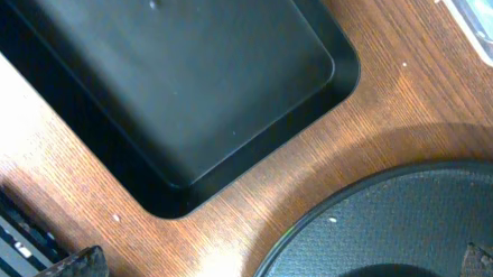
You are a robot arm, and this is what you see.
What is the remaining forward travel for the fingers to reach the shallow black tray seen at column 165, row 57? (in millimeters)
209 millimeters
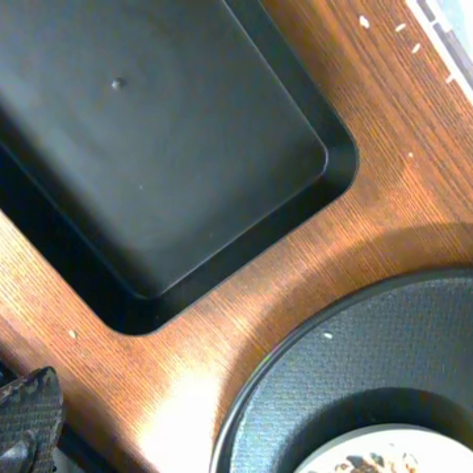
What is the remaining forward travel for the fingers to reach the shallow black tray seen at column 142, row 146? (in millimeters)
209 millimeters
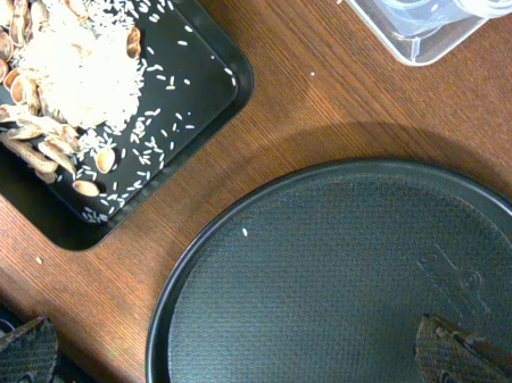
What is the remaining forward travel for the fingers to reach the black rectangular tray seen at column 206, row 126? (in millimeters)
217 millimeters
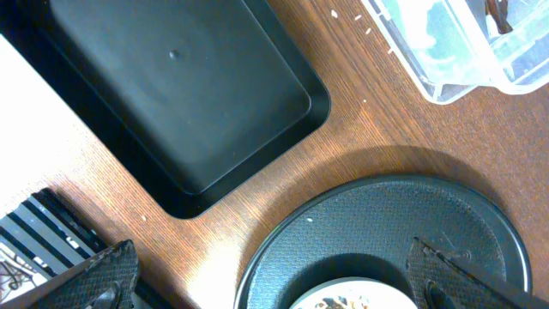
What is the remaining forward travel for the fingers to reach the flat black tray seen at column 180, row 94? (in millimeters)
209 millimeters
